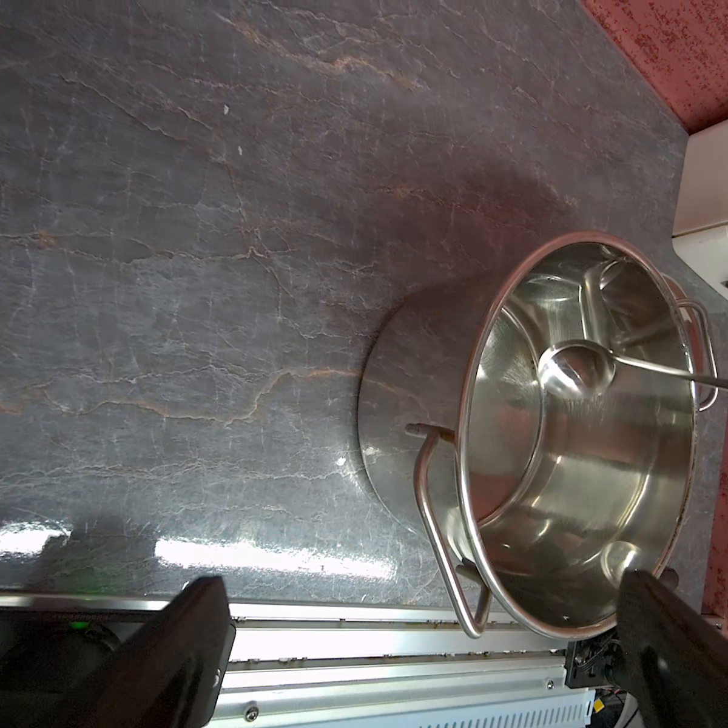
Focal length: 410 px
Prompt: To line the hand up with the rail at <381, 633>, how far left or right, and how far up or down? [centimetres] Reply in plain English.
Response: I'd say 3.9 cm left and 29.8 cm down.

Prompt: At what distance from the camera does the rail at <381, 633> appear? [centimetres] Reply in plain English.
Response: I'd estimate 38.3 cm.

